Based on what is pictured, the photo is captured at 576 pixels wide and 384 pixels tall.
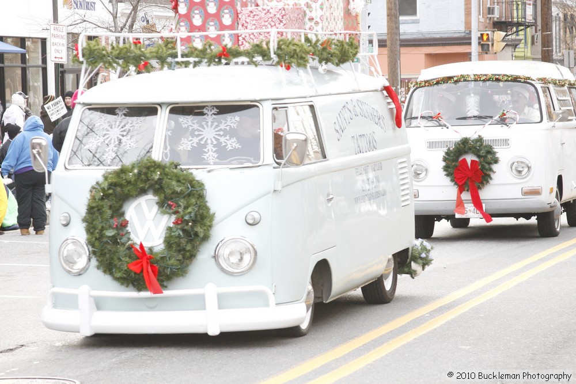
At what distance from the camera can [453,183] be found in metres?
14.6

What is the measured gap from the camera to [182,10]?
899 centimetres

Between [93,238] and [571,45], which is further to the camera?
[571,45]

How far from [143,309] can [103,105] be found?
154 centimetres

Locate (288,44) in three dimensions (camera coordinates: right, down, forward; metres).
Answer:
(0.00, -1.10, 7.73)

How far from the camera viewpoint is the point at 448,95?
594 inches

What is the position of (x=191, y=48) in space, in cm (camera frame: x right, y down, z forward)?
(-75, -112, 809)

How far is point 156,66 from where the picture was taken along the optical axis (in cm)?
838

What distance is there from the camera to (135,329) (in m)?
7.13

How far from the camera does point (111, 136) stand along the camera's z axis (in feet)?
24.8

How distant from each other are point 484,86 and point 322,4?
639cm

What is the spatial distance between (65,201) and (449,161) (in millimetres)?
8129

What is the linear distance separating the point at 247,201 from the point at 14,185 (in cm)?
1139

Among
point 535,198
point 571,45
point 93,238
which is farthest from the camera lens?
point 571,45

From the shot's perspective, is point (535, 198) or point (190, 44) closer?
point (190, 44)

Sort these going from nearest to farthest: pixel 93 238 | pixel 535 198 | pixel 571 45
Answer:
pixel 93 238, pixel 535 198, pixel 571 45

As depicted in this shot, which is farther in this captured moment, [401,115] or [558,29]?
[558,29]

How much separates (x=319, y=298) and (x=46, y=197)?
33.2 ft

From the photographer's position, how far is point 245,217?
711 cm

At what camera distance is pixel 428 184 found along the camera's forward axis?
48.4 ft

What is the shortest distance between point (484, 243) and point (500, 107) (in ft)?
6.41

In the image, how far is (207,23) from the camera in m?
8.88

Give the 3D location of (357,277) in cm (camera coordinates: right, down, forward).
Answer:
(57, 69, 845)
